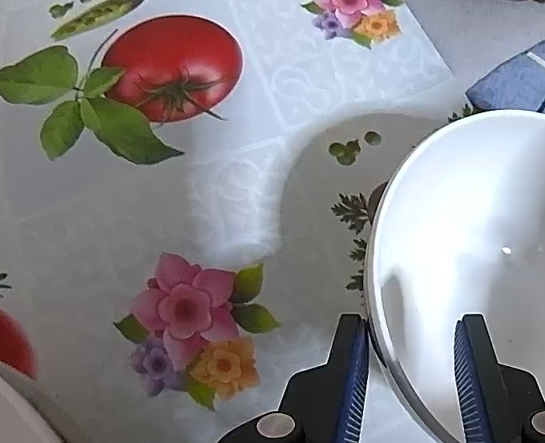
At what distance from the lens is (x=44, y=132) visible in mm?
202

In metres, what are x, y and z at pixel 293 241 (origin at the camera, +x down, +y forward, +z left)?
(0.008, 0.192, -0.008)

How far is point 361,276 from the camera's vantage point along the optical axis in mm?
188

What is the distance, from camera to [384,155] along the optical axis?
8.31 inches

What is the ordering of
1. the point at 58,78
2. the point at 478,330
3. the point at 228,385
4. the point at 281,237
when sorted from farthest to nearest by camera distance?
1. the point at 58,78
2. the point at 281,237
3. the point at 228,385
4. the point at 478,330

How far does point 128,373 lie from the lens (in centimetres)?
16.6

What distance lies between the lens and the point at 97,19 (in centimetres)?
23.1

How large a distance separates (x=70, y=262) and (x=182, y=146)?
66mm

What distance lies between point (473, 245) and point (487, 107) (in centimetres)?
44.9

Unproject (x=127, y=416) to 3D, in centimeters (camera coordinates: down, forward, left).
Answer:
(6.7, 16.0, 5.5)

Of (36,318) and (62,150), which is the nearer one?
(36,318)

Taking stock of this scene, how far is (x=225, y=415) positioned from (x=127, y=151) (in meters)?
0.11

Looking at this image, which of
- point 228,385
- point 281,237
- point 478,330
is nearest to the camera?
point 478,330

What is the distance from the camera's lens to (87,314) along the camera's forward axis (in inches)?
6.83

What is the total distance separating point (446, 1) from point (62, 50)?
1.378ft

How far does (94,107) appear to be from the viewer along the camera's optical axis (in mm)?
209

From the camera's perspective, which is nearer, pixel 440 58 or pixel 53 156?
pixel 53 156

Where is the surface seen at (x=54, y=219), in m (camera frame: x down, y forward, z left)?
(0.000, 0.187, 0.089)

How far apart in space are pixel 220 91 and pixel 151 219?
0.07 metres

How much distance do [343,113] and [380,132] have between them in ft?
0.06

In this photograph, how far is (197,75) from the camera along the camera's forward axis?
0.22 metres

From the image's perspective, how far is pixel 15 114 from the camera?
0.20m

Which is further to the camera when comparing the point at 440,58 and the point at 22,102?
the point at 440,58
